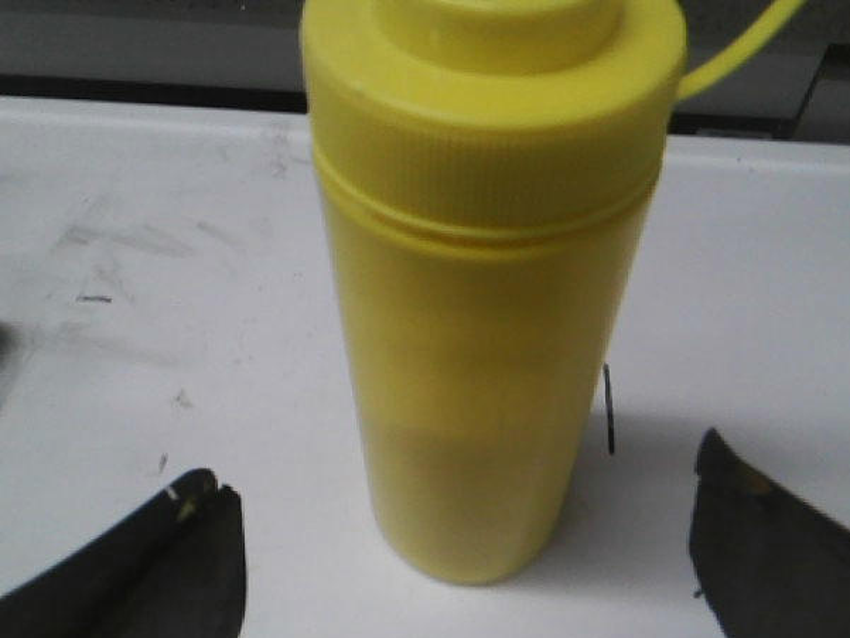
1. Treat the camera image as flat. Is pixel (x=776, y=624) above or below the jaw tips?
Below.
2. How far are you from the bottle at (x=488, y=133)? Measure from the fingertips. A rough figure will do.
6 cm.
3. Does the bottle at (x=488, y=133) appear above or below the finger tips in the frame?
Above.
